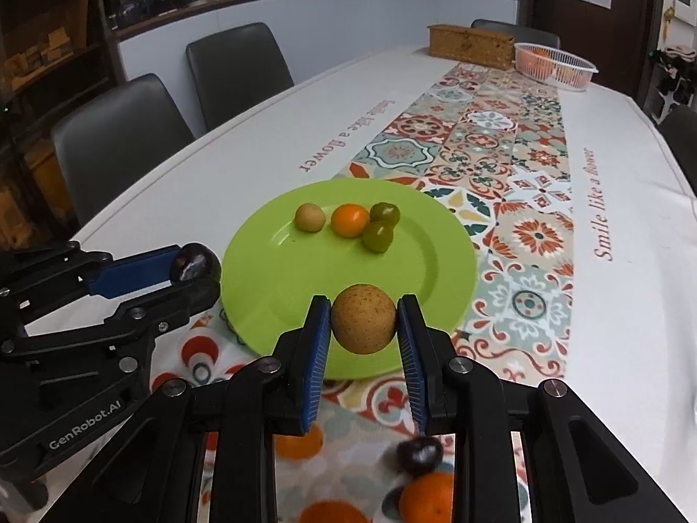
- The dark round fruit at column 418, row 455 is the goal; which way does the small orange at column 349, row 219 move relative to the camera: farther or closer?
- Closer.
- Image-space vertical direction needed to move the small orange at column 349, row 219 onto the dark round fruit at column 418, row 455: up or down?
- Down.
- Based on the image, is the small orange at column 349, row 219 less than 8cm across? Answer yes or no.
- Yes.
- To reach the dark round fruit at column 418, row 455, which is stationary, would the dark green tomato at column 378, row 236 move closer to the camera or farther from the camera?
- Closer.
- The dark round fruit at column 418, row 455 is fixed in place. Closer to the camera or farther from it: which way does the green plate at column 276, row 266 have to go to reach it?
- Closer.
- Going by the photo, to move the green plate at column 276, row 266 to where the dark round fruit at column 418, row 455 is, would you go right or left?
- Right.
